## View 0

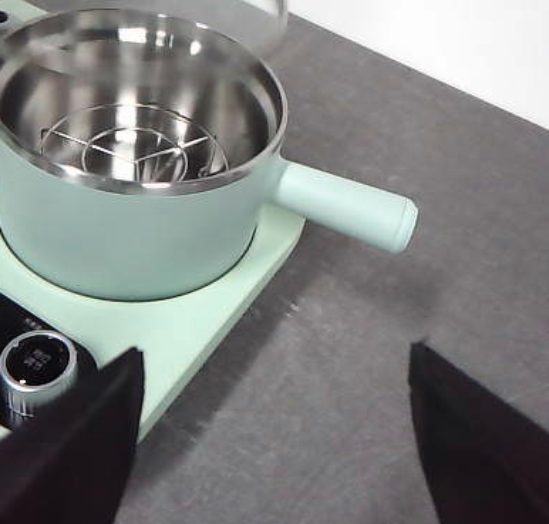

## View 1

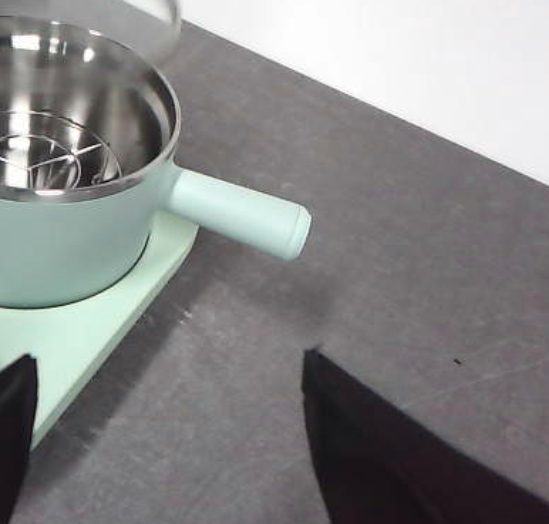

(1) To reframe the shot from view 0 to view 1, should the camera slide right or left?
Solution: right
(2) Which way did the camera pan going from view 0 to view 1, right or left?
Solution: right
